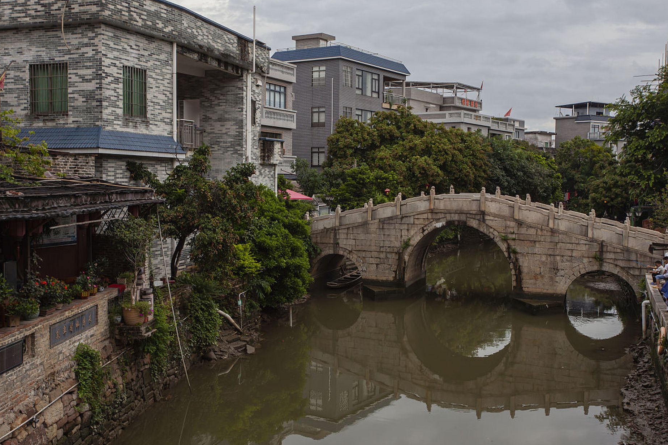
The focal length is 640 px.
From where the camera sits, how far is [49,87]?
15.6 m

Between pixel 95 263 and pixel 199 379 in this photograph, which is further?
pixel 199 379

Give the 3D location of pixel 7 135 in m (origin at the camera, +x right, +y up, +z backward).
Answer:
(-6.02, 1.60, -11.73)

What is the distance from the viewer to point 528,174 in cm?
3924

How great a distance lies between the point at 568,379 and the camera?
1718 cm

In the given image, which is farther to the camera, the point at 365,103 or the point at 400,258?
the point at 365,103

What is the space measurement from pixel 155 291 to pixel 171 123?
17.6 feet

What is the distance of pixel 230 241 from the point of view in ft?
48.9

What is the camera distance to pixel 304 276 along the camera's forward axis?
20.3 metres

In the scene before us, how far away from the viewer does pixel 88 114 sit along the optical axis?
49.9ft

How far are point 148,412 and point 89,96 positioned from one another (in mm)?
7483

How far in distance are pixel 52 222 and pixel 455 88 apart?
141 ft

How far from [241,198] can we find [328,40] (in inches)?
985

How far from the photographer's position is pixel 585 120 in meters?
60.2

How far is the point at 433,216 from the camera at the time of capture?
80.0ft

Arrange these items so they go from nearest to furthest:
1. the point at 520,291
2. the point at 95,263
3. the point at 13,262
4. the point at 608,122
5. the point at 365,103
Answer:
the point at 13,262
the point at 95,263
the point at 520,291
the point at 608,122
the point at 365,103

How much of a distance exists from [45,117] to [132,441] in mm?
8297

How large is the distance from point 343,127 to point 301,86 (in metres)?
5.72

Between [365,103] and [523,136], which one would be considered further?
[523,136]

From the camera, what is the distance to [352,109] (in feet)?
122

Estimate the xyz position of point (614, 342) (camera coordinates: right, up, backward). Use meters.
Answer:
(8.80, -3.77, -19.91)

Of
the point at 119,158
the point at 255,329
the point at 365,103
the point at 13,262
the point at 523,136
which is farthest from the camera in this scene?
the point at 523,136

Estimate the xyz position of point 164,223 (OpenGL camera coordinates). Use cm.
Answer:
(-385, -2, -1446)
